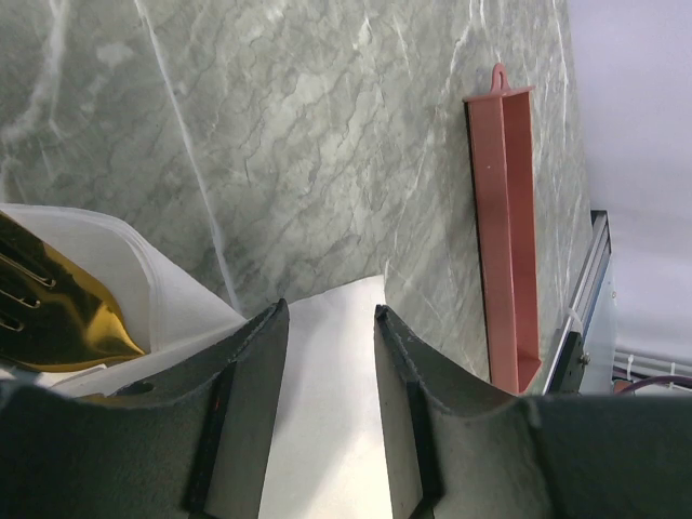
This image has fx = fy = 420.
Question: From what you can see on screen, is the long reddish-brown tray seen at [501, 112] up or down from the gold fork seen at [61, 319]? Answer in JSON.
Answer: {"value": "up"}

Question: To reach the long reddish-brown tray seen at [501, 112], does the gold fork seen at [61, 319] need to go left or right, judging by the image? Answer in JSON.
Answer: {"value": "right"}

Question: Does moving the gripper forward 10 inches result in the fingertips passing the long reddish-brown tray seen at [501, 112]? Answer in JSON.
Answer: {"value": true}

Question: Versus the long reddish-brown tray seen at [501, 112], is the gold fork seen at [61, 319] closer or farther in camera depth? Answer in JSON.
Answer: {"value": "closer"}

